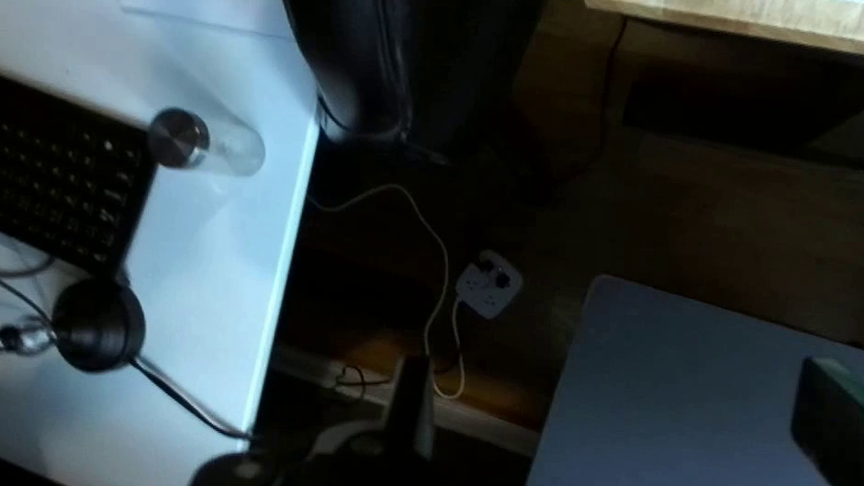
Operator: Report the depth value at the keyboard. (Unit: cm) No need to be exact. Don't use digits.
Robot: Fifty-seven centimetres
Operator: open gripper how much for the white power strip, in cm? No need to be exact. Don't use digits.
Robot: Ten centimetres
Operator: Depth comparison between the white tabletop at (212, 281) and the white power strip: which is farther?
Robot: The white power strip
Operator: Give the 3D distance separating the white tabletop and the keyboard at (28, 170). (Unit: cm) No need to be exact. Don't use digits.
Robot: Eighteen centimetres
